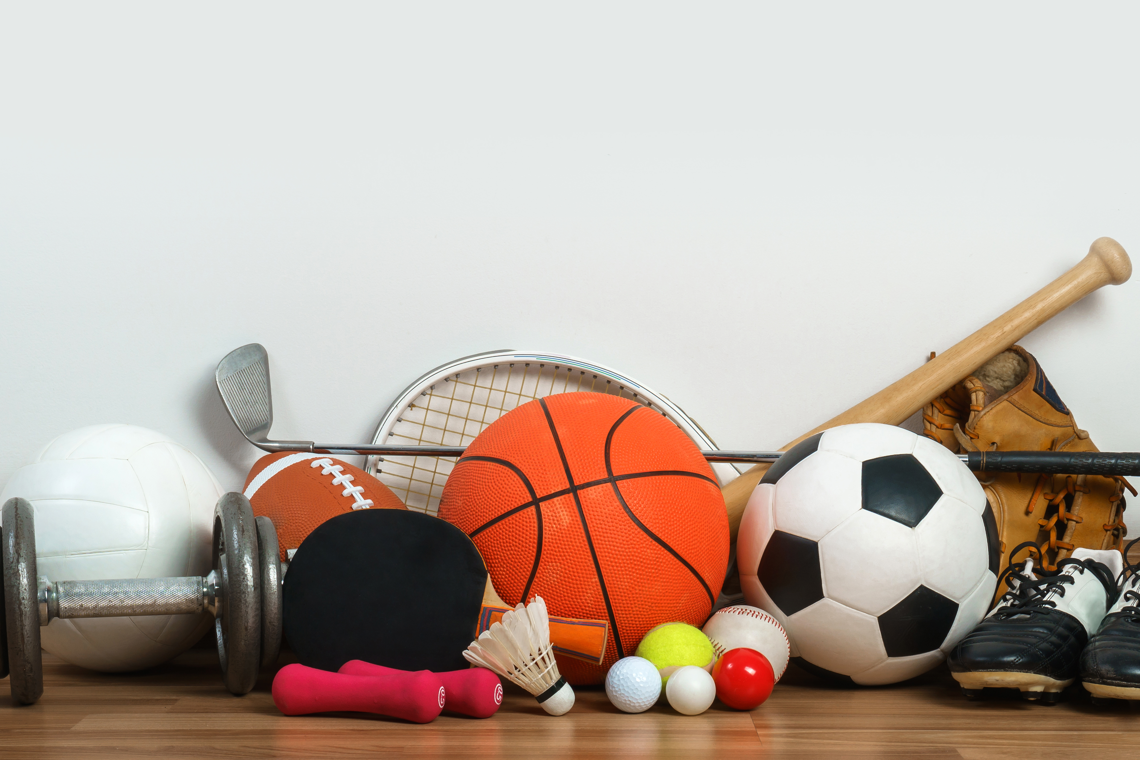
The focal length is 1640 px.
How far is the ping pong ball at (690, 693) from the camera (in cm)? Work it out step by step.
Edge pixels: (665, 690), (715, 690)
True size across the view ≈ 3.8 cm
Size in pixels = 715 − 665 = 50 px
Distance = focal length × true size / size in pixels = 1640 × 3.8 / 50 = 124.6 cm
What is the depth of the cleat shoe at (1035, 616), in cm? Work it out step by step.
Edge pixels: (966, 693), (1121, 553)
True size across the view ≈ 17.6 cm
Size in pixels = √((1121 − 966)² + (693 − 553)²) = 209 px
Distance = focal length × true size / size in pixels = 1640 × 17.6 / 209 = 138.1 cm
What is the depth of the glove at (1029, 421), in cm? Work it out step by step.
Edge pixels: (990, 359), (1121, 547)
True size across the view ≈ 20.0 cm
Size in pixels = √((1121 − 990)² + (547 − 359)²) = 229 px
Distance = focal length × true size / size in pixels = 1640 × 20.0 / 229 = 143.2 cm
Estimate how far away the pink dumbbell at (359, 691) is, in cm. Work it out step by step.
Edge pixels: (272, 689), (444, 697)
True size across the view ≈ 13.2 cm
Size in pixels = √((444 − 272)² + (697 − 689)²) = 172 px
Distance = focal length × true size / size in pixels = 1640 × 13.2 / 172 = 125.9 cm
